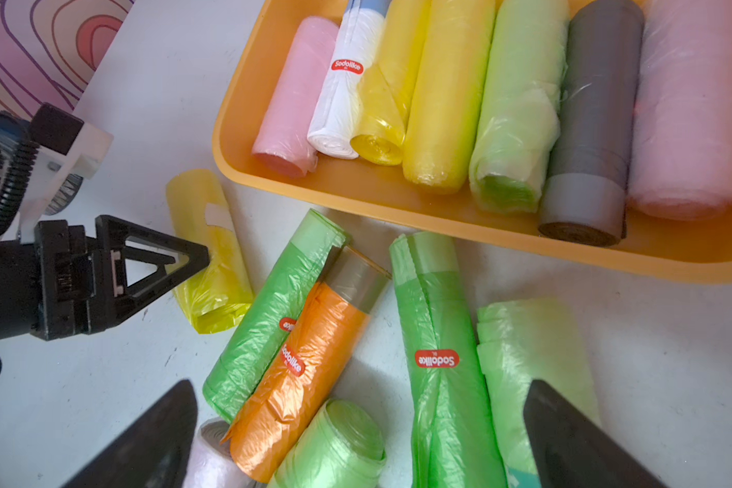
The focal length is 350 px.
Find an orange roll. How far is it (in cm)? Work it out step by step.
Pixel: (274, 416)
Endpoints: (280, 349), (335, 383)
Size in the image = sqrt((335 - 280)^2 + (383 - 349)^2) = 65 px
Actual size ≈ 4.3 cm
Depth = focal length * actual size / size in the image = 350 * 4.3 / 65 = 23.2 cm
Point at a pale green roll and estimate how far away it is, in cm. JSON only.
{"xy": [518, 119], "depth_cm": 21.1}
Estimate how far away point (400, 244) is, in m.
0.229
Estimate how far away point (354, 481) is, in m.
0.198
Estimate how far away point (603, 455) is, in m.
0.069
